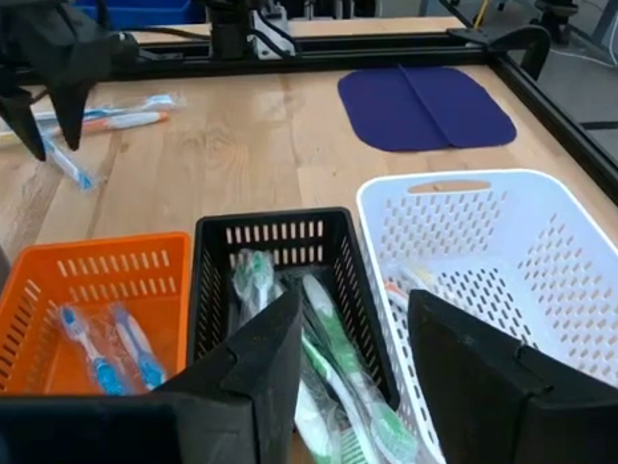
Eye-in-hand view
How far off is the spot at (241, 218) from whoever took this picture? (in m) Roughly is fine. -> 0.32
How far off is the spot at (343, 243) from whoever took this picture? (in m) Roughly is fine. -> 0.31
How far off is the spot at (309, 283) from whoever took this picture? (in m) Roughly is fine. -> 0.31
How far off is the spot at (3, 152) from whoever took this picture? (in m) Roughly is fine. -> 0.45
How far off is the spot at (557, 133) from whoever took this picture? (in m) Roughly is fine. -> 0.48
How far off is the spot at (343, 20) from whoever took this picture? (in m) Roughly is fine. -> 0.69
